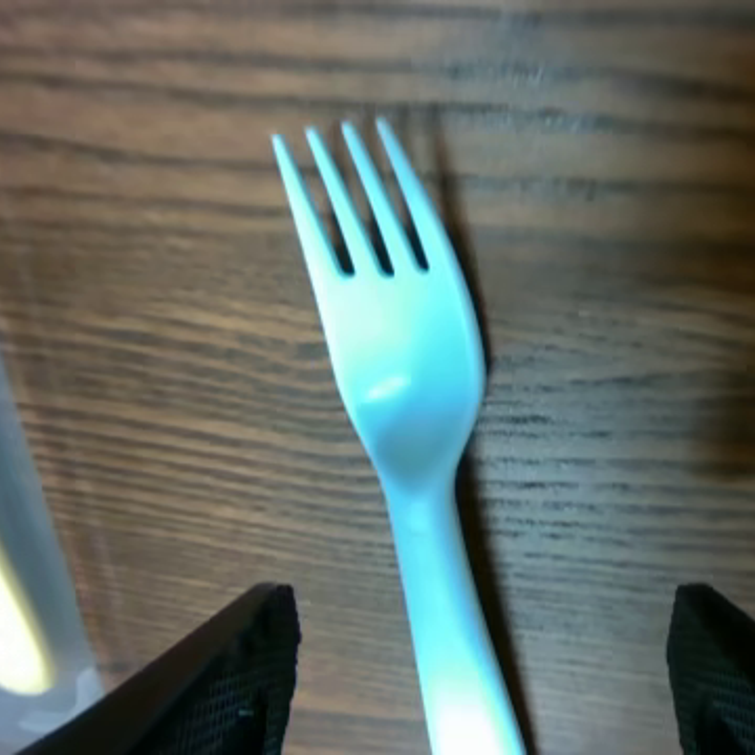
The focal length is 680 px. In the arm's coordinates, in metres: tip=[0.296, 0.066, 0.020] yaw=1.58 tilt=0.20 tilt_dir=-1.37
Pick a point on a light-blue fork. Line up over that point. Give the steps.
Light-blue fork: pixel (397, 307)
Spot straight below the gripper: (505, 499)
Offset right in the picture ≈ -0.017 m
Offset up in the picture ≈ 0.037 m
Picture right, in the arm's axes = (cos(yaw), sin(yaw)) = (cos(1.58), sin(1.58)) = (-0.009, 1.000)
Picture up, in the arm's axes = (-sin(yaw), cos(yaw)) = (-1.000, -0.009)
Move = offset right × picture right + offset up × picture up = -0.017 × (-0.009, 1.000) + 0.037 × (-1.000, -0.009) = (-0.037, -0.017) m
Goal = tip + move = (0.296, 0.066) + (-0.037, -0.017) = (0.259, 0.049) m
Length of the move = √((-0.037)² + (-0.017)²) = 0.041 m
Lined up to begin with (within 0.02 m)? 0.041 ≥ 0.02, so no
